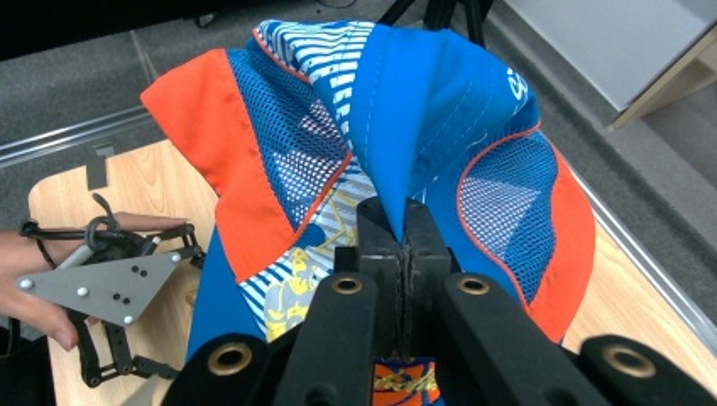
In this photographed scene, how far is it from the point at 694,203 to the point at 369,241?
163.7cm

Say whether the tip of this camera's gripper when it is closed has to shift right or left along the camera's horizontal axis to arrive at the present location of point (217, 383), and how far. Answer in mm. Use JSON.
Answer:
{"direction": "left", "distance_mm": 29}

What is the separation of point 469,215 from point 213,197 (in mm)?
361

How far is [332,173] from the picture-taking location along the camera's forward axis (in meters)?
0.140

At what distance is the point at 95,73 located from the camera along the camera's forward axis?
50.61 inches

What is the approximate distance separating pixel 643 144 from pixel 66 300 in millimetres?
1705

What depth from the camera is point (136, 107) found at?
1236 mm

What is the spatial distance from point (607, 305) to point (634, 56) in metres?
1.178

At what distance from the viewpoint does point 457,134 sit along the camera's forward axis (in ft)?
0.440

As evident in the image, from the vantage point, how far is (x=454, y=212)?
13.6cm

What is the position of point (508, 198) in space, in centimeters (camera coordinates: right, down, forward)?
(5.7, -0.1, 13.9)

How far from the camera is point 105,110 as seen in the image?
3.994 ft

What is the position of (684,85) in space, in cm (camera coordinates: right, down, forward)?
(118.8, -42.7, 133.1)

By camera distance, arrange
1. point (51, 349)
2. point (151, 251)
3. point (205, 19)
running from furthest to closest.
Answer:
1. point (205, 19)
2. point (51, 349)
3. point (151, 251)

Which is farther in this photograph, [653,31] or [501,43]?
[501,43]

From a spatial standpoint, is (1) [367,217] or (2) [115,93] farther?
(2) [115,93]

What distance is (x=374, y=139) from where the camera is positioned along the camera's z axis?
100 mm

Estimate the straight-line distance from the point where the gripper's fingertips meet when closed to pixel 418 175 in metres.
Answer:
0.035

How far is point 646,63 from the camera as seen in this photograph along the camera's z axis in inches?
46.49

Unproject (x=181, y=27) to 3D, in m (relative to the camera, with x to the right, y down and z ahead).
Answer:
(-0.690, -0.685, 1.430)

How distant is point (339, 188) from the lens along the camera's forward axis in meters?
0.138

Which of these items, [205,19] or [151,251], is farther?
[205,19]

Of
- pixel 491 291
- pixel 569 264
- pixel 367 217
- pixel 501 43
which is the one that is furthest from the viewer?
pixel 501 43

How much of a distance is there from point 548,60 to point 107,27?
163.5 centimetres

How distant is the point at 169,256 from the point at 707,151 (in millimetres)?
1836

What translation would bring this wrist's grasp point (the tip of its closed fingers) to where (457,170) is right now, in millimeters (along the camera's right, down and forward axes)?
(30, -19, 30)

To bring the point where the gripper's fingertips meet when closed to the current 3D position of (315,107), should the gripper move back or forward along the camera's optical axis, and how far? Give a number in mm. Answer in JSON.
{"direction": "forward", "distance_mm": 31}
